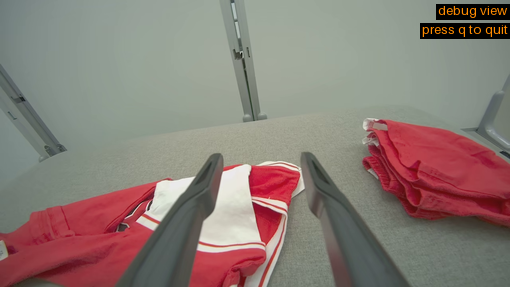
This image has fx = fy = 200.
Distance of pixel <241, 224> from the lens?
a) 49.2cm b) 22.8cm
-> b) 22.8cm
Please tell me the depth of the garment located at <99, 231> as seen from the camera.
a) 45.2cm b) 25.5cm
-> b) 25.5cm
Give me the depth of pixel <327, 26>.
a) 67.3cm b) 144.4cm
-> a) 67.3cm
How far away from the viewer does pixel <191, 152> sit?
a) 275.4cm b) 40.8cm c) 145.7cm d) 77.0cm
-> b) 40.8cm
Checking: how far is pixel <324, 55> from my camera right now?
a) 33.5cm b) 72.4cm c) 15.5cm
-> b) 72.4cm
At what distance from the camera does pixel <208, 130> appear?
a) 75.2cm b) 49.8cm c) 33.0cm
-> b) 49.8cm
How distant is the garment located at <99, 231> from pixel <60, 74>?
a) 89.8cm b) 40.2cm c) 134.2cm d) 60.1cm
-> a) 89.8cm
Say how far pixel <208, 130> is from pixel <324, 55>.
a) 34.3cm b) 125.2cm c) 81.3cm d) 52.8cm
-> d) 52.8cm
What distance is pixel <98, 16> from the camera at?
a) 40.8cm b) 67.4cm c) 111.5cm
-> b) 67.4cm
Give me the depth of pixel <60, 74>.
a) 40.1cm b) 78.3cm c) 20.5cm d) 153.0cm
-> b) 78.3cm
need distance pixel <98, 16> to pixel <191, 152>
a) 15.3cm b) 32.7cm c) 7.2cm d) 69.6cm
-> d) 69.6cm
